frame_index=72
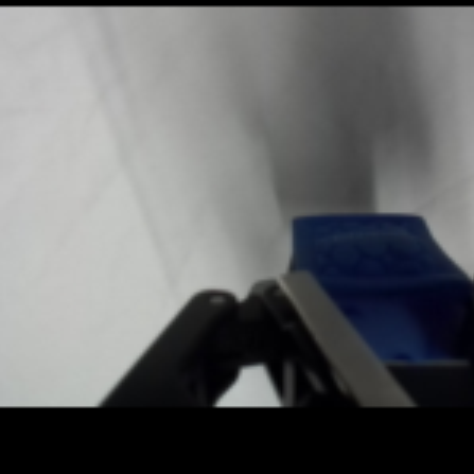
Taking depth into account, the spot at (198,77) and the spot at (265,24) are 48 millimeters apart.
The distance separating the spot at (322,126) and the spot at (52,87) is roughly 163 millimeters.
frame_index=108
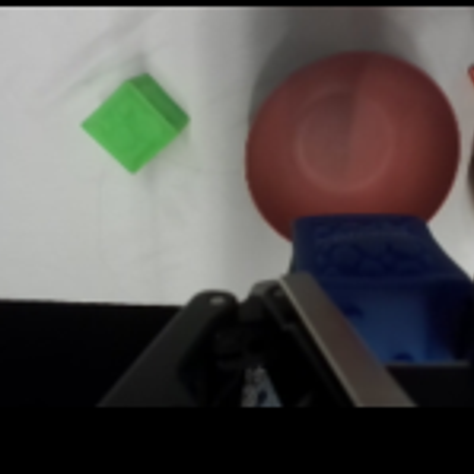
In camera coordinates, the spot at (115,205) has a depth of 409 millimeters.
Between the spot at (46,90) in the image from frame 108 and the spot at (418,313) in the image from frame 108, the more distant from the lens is the spot at (46,90) in the image from frame 108.
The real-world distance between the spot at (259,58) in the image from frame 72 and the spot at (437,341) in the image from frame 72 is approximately 169 millimeters.
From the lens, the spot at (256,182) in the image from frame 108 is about 334 millimeters away.
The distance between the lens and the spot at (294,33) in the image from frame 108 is 316 millimeters.
